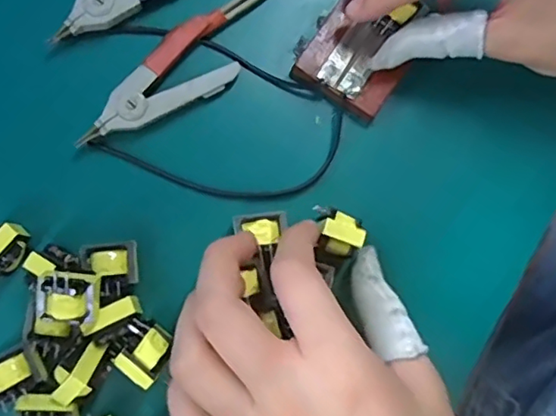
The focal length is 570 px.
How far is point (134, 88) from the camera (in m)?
0.28
